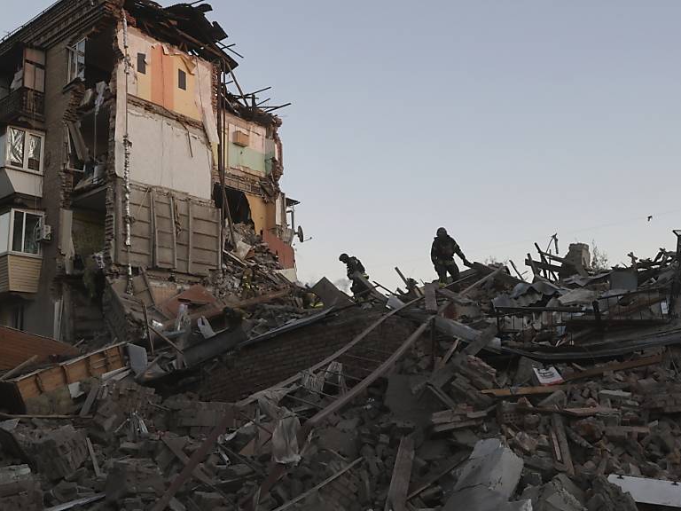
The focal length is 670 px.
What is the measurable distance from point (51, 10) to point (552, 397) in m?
19.3

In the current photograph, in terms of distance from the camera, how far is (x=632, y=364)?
26.1 feet

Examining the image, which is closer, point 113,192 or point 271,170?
point 113,192

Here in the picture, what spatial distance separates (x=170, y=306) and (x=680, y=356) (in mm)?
11164

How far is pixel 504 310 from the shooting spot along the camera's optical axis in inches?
356

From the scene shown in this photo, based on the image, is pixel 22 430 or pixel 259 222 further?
pixel 259 222

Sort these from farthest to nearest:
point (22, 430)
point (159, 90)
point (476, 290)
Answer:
point (159, 90) → point (476, 290) → point (22, 430)

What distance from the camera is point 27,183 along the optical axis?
19299 millimetres

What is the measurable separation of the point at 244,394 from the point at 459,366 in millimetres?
4344

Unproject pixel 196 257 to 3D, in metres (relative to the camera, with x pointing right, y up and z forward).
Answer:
(-4.07, -0.06, 19.37)

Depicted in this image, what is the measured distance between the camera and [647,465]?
250 inches

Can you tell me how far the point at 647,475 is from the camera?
20.3 feet

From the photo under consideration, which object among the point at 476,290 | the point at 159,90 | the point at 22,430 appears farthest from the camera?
the point at 159,90

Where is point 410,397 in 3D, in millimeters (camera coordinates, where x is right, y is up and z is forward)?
(796, -1625, 7633)

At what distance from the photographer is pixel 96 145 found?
19.9m

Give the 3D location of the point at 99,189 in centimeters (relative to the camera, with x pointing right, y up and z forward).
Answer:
(-637, 175, 1826)

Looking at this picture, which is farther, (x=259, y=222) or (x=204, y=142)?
(x=259, y=222)

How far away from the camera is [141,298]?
1738 cm

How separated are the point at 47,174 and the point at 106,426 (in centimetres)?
1231

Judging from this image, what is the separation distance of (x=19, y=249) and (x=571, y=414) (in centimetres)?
1652

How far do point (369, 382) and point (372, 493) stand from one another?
1139 mm

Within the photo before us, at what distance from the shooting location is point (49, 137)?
19.7 meters

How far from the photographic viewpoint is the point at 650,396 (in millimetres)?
7272
